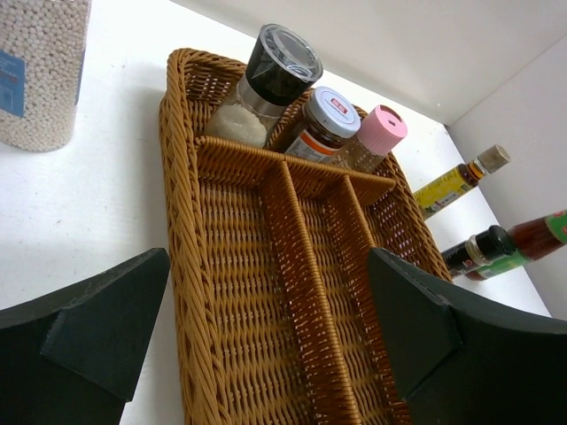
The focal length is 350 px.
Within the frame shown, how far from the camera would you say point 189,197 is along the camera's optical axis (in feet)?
0.82

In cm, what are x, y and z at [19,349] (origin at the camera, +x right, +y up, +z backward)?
(-5.0, -2.6, -6.6)

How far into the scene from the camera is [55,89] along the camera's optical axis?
0.761 feet

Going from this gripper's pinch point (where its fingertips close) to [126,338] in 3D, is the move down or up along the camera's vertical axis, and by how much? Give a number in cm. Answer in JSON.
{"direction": "down", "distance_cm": 2.2}

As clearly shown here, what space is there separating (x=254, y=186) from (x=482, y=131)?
714 millimetres

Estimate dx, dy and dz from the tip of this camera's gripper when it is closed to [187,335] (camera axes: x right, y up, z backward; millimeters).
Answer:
(-58, -66, -93)

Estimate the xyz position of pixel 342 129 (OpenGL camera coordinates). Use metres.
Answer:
(0.065, 0.087, -0.341)

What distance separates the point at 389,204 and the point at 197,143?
0.26 meters

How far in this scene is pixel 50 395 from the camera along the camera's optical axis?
2.96 inches

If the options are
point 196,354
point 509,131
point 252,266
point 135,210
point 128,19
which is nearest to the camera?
point 196,354

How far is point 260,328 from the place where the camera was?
28.9cm

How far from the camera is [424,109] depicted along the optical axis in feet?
2.70

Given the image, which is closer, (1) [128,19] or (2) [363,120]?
(2) [363,120]

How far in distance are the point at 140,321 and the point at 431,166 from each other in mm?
659

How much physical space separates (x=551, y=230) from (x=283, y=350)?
1.267ft

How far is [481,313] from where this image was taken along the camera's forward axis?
0.07m

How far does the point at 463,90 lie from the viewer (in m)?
0.79

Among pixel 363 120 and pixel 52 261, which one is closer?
pixel 52 261

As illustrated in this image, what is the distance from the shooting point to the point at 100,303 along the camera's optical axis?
0.311 feet

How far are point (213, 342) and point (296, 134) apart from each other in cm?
23.1

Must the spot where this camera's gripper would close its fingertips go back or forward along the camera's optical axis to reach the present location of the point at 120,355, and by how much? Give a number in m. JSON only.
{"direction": "back", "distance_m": 0.043}

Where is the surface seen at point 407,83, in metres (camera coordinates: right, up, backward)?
(0.282, 0.291, -0.745)

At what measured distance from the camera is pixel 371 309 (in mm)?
338

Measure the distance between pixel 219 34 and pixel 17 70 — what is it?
1.158 feet

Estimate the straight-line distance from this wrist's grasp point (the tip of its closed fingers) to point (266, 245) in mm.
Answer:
185

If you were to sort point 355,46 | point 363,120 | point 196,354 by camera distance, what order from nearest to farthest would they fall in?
point 196,354
point 363,120
point 355,46

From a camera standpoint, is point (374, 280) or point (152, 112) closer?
point (374, 280)
